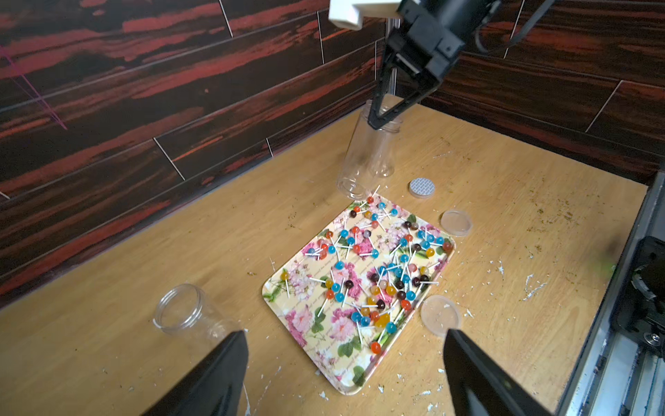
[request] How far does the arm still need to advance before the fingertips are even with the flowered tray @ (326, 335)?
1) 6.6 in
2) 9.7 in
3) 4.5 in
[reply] 1
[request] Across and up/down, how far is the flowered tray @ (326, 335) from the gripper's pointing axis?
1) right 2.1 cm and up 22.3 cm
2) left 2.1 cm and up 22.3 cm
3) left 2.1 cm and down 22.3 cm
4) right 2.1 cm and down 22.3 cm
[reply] 3
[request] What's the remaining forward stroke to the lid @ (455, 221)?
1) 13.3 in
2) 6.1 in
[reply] 1
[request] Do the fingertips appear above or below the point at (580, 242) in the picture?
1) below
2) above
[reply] 1
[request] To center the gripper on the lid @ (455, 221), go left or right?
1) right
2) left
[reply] 1
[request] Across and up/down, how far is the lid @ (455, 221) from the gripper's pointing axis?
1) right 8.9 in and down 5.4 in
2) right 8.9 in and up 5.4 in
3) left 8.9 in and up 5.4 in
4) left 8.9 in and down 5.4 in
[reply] 1
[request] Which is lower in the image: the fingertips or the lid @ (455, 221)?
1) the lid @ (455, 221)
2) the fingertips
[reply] 2
